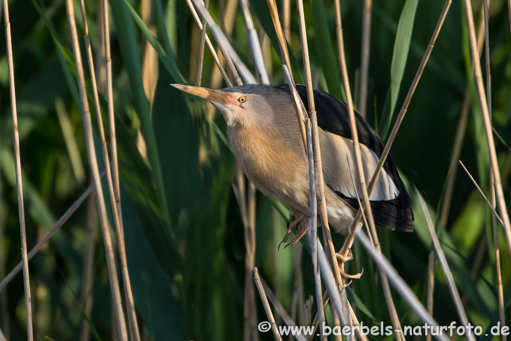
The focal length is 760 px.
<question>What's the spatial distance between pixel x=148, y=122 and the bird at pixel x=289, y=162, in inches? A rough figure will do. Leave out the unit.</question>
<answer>5</answer>
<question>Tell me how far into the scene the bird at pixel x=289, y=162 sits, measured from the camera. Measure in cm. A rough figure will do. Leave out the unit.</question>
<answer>68</answer>
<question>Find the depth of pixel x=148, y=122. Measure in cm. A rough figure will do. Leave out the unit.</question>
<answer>71</answer>
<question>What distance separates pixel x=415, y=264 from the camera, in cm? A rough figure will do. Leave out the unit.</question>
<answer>81</answer>
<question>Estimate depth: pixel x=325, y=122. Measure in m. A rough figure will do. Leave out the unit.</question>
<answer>0.69</answer>
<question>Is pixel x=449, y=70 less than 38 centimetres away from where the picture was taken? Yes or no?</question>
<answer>no</answer>
